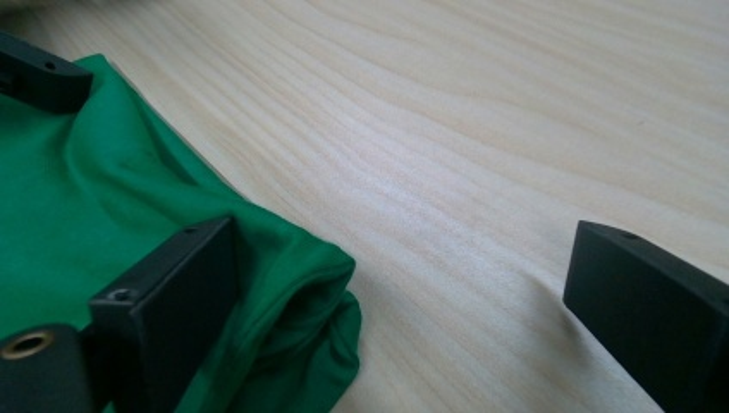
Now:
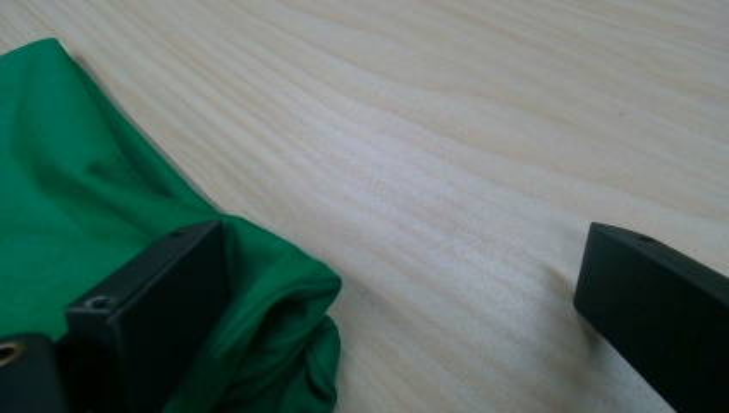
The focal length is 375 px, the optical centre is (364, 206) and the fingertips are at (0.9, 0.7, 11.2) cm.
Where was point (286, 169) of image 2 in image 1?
[320, 161]
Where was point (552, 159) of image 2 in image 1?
[571, 162]
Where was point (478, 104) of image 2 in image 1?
[503, 109]
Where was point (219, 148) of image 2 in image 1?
[259, 140]
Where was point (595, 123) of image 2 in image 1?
[615, 130]
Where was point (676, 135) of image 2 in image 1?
[694, 144]
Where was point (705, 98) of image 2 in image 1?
[725, 110]
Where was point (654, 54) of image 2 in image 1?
[676, 67]
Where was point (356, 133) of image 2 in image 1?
[387, 131]
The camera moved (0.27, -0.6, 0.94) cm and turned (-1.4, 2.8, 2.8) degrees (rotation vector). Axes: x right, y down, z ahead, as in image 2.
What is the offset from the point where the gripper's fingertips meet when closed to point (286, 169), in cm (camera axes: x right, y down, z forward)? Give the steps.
Same point in image 1: (320, 161)
Lens distortion: small
Without the rotation = (320, 161) rotated by (1.4, -2.8, -2.8) degrees = (299, 154)
Shift in y = 154 − 169 = -15 px
Pixels from centre = 154 − 206 = -52 px
Depth = (focal length × move down − pixels from centre × move ahead) / shift = (375 × (-0.6) − (-52) × 0.94) / (-15) = (-225 − (-48.88)) / (-15) = -176.12 / (-15) = 11.7 cm
Right of the camera = (x − centre x) × depth / focal length = (286 − 364) × 11.7 / 375 = -2.4 cm
Down from the camera = (y − centre y) × depth / focal length = (169 − 206) × 11.7 / 375 = -1.2 cm
From the fingertips = (right, down, depth) − fingertips = (-2.4, -1.2, 11.7) − (0.9, 0.7, 11.2) = (-3.3, -1.9, 0.5) cm
Is that point where the fingertips would close? maybe
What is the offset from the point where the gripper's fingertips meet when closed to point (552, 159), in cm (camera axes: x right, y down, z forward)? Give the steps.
Same point in image 1: (571, 162)
Lens distortion: small
Without the rotation = (571, 162) rotated by (1.4, -2.8, -2.8) degrees = (546, 144)
Shift in y = 144 − 159 = -15 px
Pixels from centre = 144 − 206 = -62 px
Depth = (focal length × move down − pixels from centre × move ahead) / shift = (375 × (-0.6) − (-62) × 0.94) / (-15) = (-225 − (-58.28)) / (-15) = -166.72 / (-15) = 11.1 cm
Right of the camera = (x − centre x) × depth / focal length = (552 − 364) × 11.1 / 375 = 5.6 cm
Down from the camera = (y − centre y) × depth / focal length = (159 − 206) × 11.1 / 375 = -1.4 cm
From the fingertips = (right, down, depth) − fingertips = (5.6, -1.4, 11.1) − (0.9, 0.7, 11.2) = (4.7, -2.1, -0.1) cm
Is that point where the fingertips would close? no
